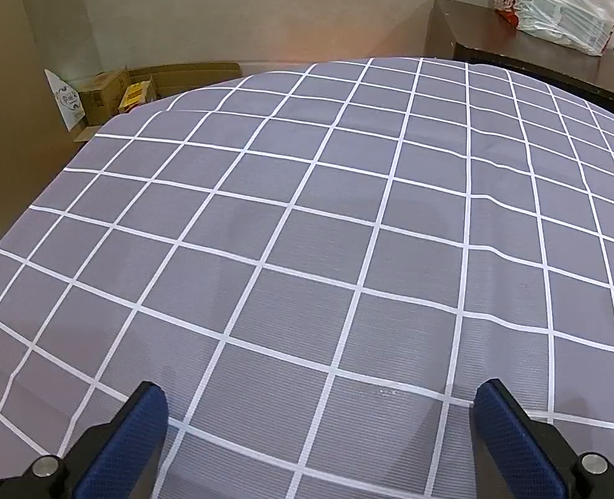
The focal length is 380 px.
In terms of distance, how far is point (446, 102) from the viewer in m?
0.273

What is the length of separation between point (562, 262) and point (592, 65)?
0.694 m

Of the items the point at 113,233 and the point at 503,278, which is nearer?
the point at 503,278

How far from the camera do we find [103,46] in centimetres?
98.0

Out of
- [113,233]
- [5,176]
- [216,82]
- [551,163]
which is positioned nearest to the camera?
[113,233]

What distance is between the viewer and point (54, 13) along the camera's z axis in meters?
0.863

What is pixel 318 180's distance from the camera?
0.691 feet

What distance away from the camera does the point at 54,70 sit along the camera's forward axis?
1.032 meters

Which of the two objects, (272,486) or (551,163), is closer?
(272,486)

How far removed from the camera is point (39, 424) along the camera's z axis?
11.5 centimetres

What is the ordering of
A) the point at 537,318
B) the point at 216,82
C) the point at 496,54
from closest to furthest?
the point at 537,318 < the point at 496,54 < the point at 216,82

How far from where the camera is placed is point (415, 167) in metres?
0.217

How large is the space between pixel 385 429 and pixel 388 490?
2.2 centimetres

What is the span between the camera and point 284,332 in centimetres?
14.6

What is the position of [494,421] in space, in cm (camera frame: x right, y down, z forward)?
(5.9, 5.3, 10.1)

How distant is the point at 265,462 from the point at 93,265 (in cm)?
13.0

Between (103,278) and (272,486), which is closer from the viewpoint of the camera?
(272,486)

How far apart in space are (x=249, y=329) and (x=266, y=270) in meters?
0.030

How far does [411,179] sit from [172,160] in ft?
0.484

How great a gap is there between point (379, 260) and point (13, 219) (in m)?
0.774

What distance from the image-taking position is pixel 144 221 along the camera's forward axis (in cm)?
19.4

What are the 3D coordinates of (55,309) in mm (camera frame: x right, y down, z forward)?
(-123, 26, 156)

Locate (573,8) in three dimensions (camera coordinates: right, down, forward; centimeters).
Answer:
(53.7, -51.8, 53.1)
